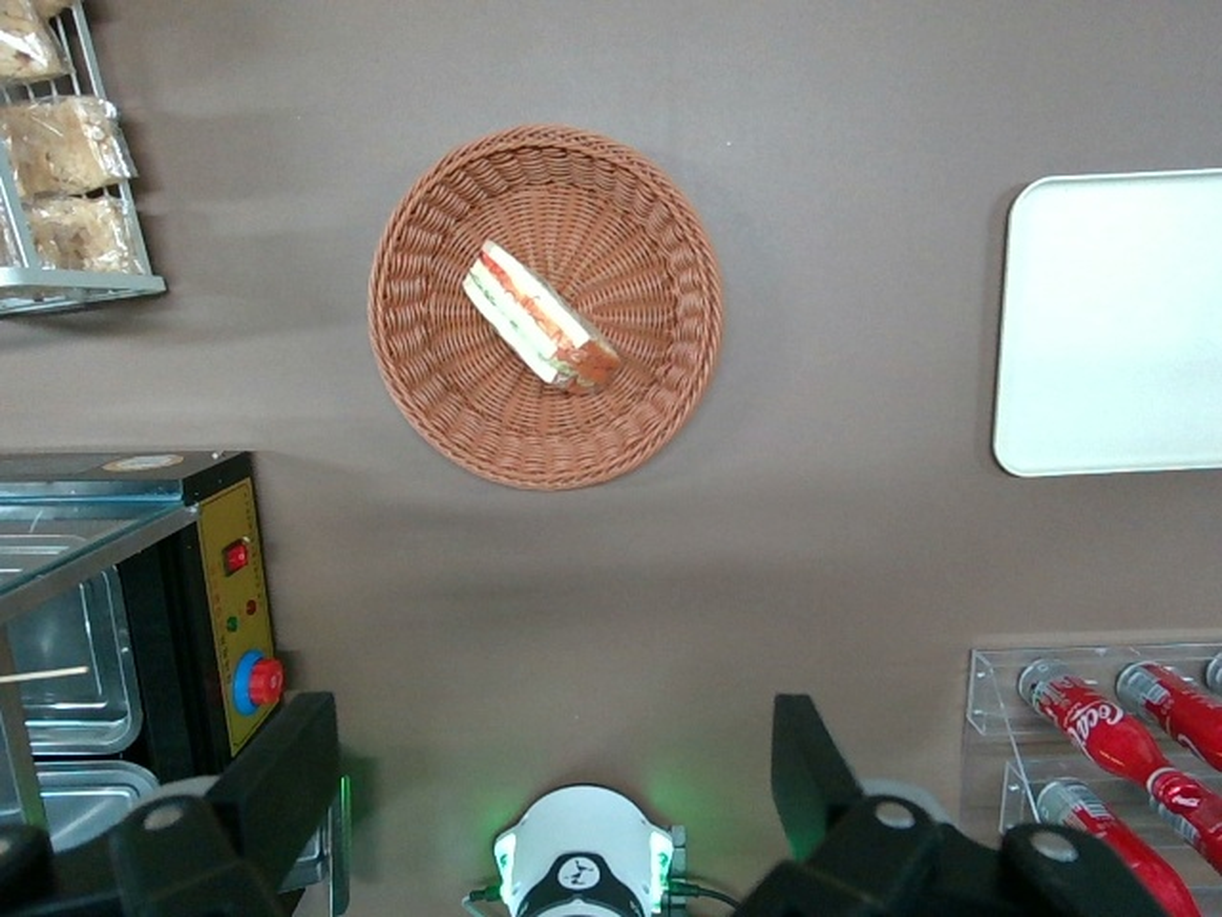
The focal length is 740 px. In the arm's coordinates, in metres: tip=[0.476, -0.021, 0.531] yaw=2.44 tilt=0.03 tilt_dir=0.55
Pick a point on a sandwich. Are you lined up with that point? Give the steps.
Sandwich: pixel (543, 319)
Where the gripper would land: (604, 414)
Gap right in the image ≈ -0.043 m
Gap up in the image ≈ 0.084 m
Image right, in the arm's axes = (cos(yaw), sin(yaw)) = (cos(2.44), sin(2.44)) = (-0.764, 0.645)
Image up, in the arm's axes = (-sin(yaw), cos(yaw)) = (-0.645, -0.764)
Move = gap right × image right + gap up × image up = -0.043 × (-0.764, 0.645) + 0.084 × (-0.645, -0.764) = (-0.021, -0.092) m
Target = tip + move = (0.476, -0.021) + (-0.021, -0.092) = (0.455, -0.113) m
Length of the move = √((-0.021)² + (-0.092)²) = 0.094 m
Lined up (within 0.02 m)? 0.094 ≥ 0.02, so no
